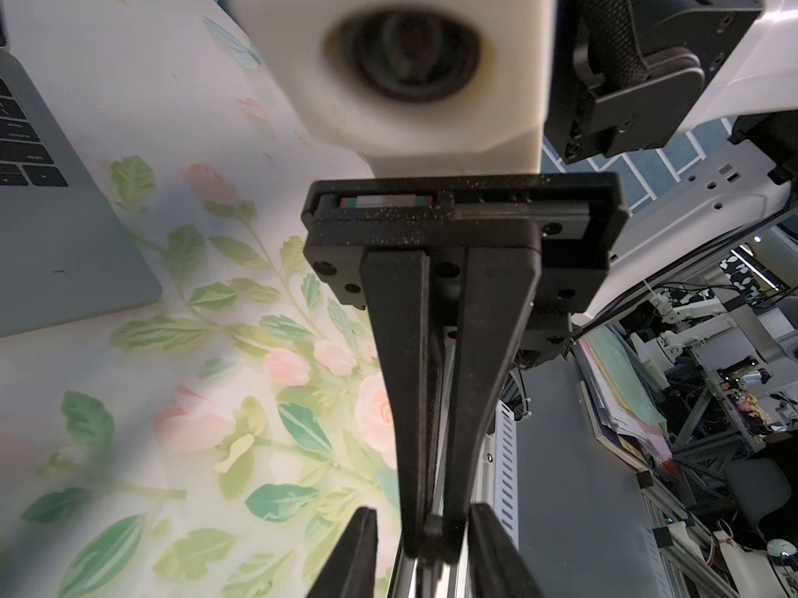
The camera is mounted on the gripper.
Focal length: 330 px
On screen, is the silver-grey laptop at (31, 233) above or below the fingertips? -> Above.
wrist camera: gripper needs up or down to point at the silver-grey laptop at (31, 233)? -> Up.
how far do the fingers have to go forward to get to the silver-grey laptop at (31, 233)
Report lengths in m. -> 0.140 m.
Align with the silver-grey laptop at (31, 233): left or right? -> Left.
